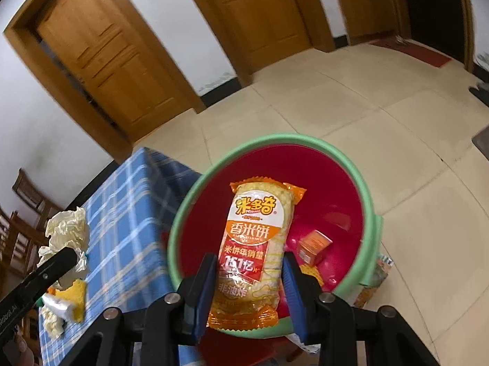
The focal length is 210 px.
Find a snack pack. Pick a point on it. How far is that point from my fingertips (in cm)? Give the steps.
Where the fingertips would meet: pixel (249, 263), depth ≈ 12.9 cm
Snack pack: pixel (246, 299), depth ≈ 10.4 cm
Forward = object depth − fingertip depth = 10.4 − 12.9 = -2.5 cm
Right of the fingertips ≈ -0.2 cm
Down from the fingertips ≈ 1.3 cm
Distance = √(forward² + right² + down²) = √((-2.5)² + (-0.2)² + 1.3²) = 2.8 cm
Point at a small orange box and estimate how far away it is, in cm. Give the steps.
Location: (311, 247)
Edge pixels: (303, 260), (321, 233)
Apparent size = √((321 − 303)² + (260 − 233)²) = 32 px
Physical size ≈ 6.3 cm
Distance = focal length × physical size / apparent size = 210 × 6.3 / 32 = 41.3 cm
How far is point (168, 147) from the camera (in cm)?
155.9
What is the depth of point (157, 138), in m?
1.763
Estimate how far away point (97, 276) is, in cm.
26.6
